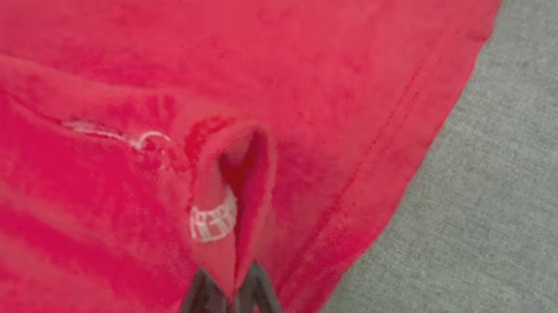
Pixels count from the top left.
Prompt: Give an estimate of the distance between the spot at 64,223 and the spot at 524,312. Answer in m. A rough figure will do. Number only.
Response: 0.15

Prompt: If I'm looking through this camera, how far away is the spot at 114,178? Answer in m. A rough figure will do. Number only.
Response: 0.15

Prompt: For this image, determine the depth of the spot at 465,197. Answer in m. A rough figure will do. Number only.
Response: 0.16

